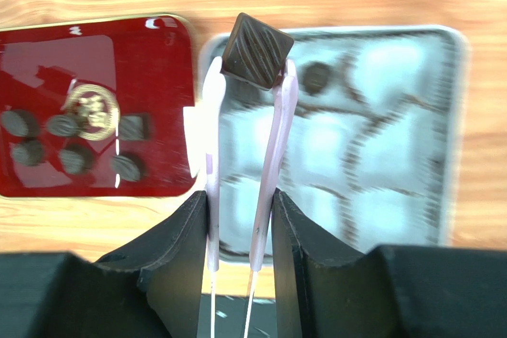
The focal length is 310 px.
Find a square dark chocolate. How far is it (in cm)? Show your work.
Pixel: (257, 40)
Edge pixels: (245, 81), (267, 25)
Size in pixels = sqrt((267 - 245)^2 + (81 - 25)^2) = 60 px
Physical size ≈ 2.5 cm
Distance = focal length * physical size / size in pixels = 310 * 2.5 / 60 = 12.9 cm
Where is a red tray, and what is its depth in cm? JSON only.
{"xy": [8, 59], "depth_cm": 31.4}
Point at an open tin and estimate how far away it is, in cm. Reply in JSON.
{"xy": [446, 138], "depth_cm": 23.1}
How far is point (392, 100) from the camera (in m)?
0.243
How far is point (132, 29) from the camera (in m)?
0.289
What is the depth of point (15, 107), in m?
0.321
